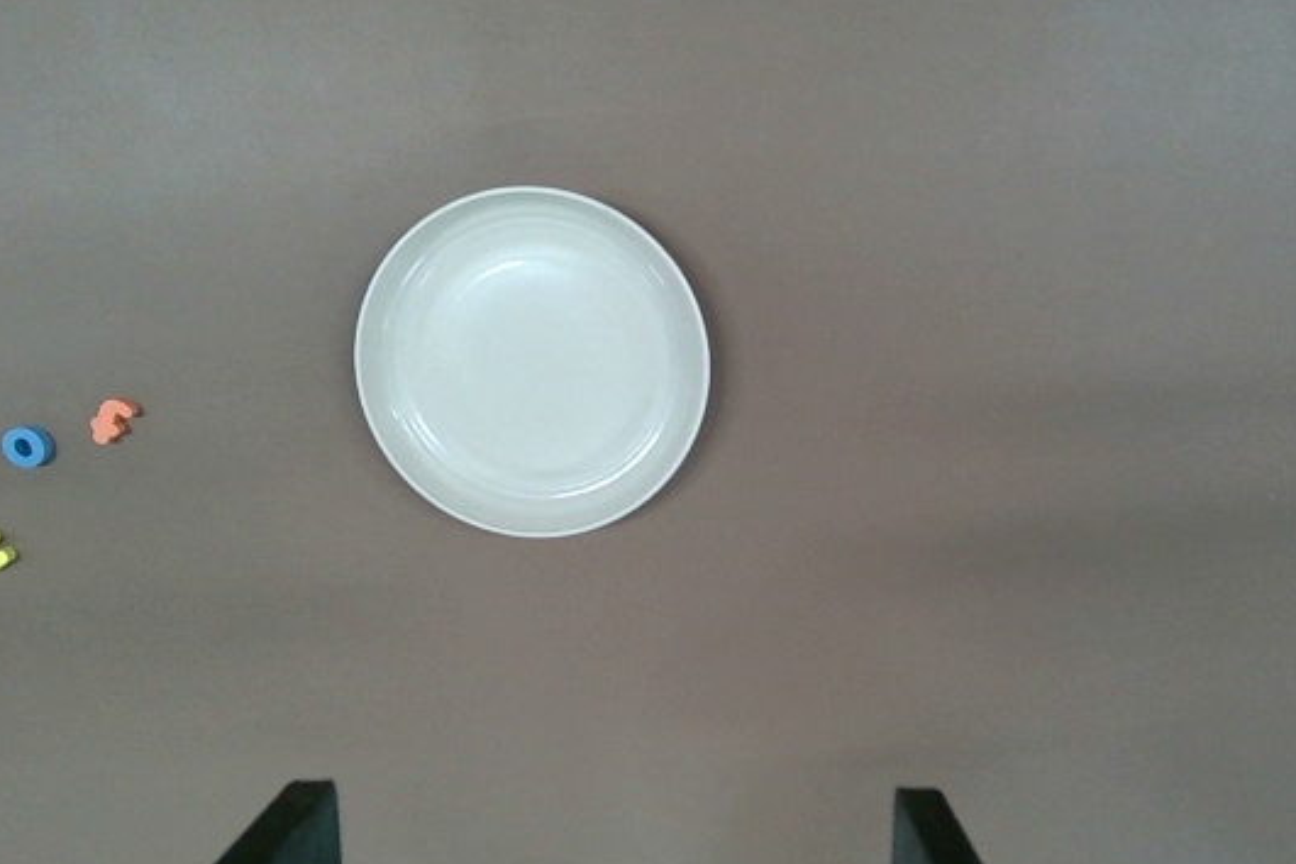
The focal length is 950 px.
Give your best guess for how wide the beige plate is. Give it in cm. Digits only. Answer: 20.0
